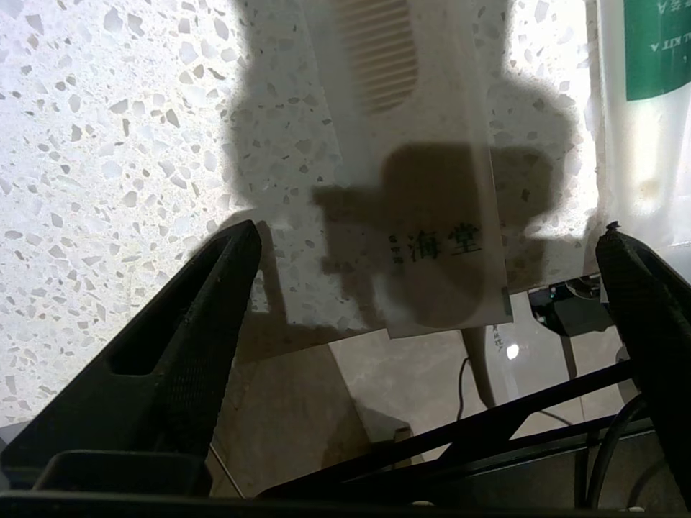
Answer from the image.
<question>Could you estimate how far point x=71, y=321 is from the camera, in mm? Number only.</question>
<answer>158</answer>
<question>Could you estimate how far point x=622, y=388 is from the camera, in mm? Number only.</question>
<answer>201</answer>
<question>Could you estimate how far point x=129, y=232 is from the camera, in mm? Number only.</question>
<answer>143</answer>
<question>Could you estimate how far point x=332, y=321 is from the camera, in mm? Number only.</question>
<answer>149</answer>
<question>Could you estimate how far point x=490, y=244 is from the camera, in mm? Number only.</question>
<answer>133</answer>
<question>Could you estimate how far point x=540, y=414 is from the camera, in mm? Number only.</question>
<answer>206</answer>
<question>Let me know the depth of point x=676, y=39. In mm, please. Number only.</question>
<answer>97</answer>
